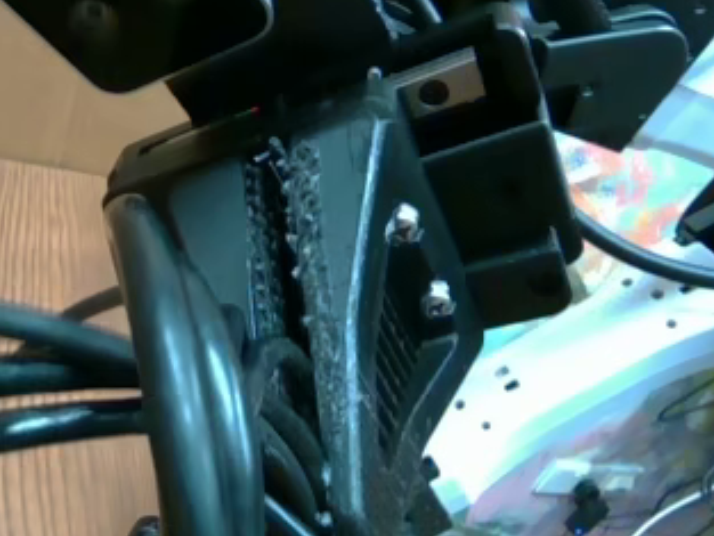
At what distance from the camera does the spot at pixel column 372, row 153 appear? (Unit: cm)
Answer:
Looking through the camera, the spot at pixel column 372, row 153 is about 14.3 centimetres away.
Is the spot at pixel column 311, row 99 nearer to the camera than the spot at pixel column 329, row 388, or the other way round?
Answer:
Of the spot at pixel column 329, row 388 and the spot at pixel column 311, row 99, the lower depth value goes to the spot at pixel column 329, row 388.
How much distance separates the camera from the spot at pixel column 546, row 149? (Unit: cm)
Answer:
From the lens, the spot at pixel column 546, row 149 is about 17.4 centimetres away.
what depth is the spot at pixel column 10, row 518 at
(Unit: cm)
Answer:
The spot at pixel column 10, row 518 has a depth from the camera of 46.1 centimetres.
